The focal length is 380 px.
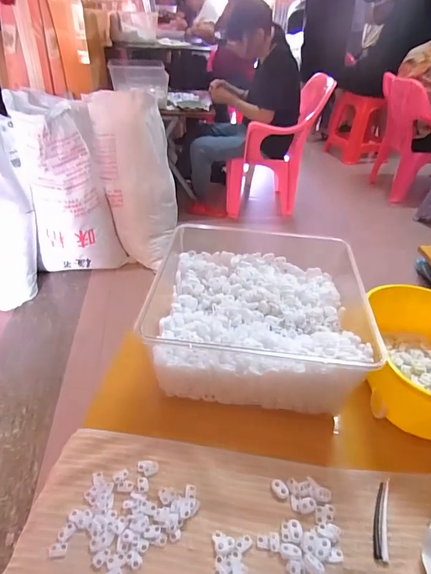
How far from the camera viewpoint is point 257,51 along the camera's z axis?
183.1 centimetres

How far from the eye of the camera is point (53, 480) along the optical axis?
0.447 metres

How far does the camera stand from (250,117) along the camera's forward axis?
6.270 feet

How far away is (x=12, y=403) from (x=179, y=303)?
0.785 m

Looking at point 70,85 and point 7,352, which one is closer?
point 7,352

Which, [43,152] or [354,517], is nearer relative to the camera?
[354,517]

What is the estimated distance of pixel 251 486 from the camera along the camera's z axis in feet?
1.490

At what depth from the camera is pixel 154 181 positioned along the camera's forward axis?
1.593m

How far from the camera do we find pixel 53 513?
417 millimetres

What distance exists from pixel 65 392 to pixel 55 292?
0.518 m

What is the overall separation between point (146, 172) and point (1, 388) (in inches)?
37.10

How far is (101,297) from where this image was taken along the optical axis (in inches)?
60.09

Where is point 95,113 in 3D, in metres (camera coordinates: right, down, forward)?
(-0.467, -0.672, 1.481)

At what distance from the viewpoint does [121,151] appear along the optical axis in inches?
59.70

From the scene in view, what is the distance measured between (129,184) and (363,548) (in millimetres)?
1430

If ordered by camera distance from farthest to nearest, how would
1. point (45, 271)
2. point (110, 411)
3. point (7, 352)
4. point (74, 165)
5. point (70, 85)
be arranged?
point (70, 85) > point (45, 271) > point (74, 165) > point (7, 352) > point (110, 411)

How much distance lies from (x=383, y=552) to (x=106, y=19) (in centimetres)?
264.4

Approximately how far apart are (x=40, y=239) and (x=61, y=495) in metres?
1.260

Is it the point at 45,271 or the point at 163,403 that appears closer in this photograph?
the point at 163,403

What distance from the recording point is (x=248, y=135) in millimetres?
1934

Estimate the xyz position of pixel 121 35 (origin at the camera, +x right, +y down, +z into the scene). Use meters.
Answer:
(-0.548, -1.464, 2.222)

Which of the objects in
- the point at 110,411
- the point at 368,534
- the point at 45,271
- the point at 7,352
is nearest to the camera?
the point at 368,534

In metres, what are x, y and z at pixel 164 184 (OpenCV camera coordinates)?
(-0.221, -0.443, 1.652)
